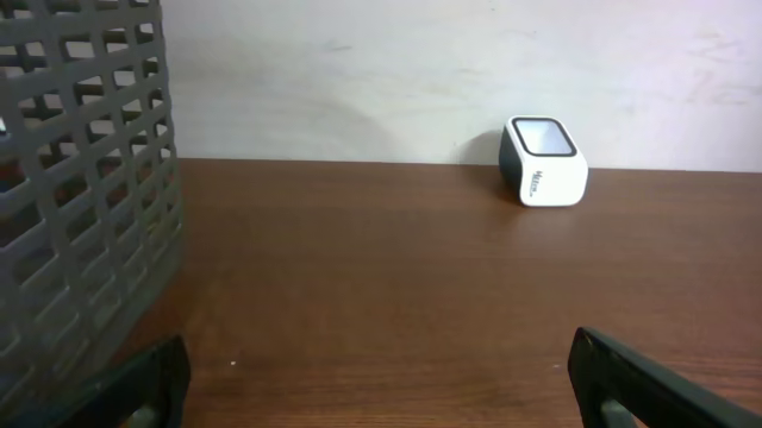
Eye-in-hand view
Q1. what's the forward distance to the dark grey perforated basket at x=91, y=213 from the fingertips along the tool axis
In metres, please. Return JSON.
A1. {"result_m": 0.142}

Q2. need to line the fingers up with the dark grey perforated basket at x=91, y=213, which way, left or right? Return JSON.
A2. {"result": "left"}

